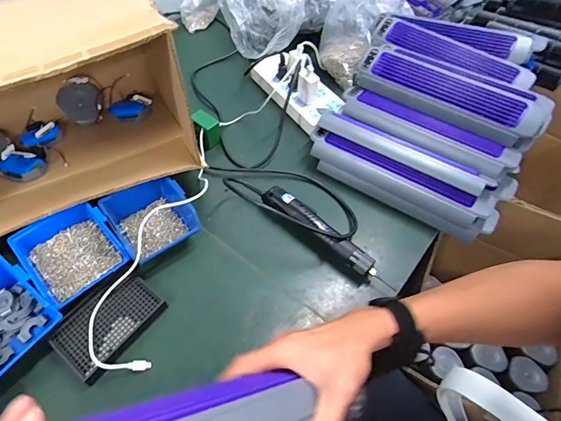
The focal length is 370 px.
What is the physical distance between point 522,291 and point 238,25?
78.1 cm

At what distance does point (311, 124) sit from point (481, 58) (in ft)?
1.177

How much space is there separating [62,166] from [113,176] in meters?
0.107

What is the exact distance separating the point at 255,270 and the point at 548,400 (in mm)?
875

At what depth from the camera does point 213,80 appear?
2.642 ft

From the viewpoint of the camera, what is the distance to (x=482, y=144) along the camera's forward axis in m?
0.649

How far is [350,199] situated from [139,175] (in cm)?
35.3

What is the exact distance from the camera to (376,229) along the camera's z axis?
62.6cm

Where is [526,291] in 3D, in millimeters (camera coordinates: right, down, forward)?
(244, 81, 399)

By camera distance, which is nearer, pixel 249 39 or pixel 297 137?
pixel 297 137

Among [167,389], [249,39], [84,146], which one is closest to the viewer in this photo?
[167,389]

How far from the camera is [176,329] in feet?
1.599

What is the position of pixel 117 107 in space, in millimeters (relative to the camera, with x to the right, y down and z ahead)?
(-319, -201, 699)

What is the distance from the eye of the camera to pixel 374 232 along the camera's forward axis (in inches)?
24.41

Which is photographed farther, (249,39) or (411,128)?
(249,39)

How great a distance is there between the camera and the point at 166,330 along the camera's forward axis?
0.485 metres

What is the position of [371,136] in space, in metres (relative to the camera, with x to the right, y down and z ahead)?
(0.152, -0.126, 0.647)

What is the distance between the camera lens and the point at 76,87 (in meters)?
0.665

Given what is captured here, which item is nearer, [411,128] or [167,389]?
[167,389]

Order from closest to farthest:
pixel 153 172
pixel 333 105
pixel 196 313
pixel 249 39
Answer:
pixel 196 313
pixel 153 172
pixel 333 105
pixel 249 39

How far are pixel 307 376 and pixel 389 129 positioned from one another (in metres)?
0.486

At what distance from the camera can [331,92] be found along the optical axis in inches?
30.24

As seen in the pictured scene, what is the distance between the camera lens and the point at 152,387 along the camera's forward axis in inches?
17.70
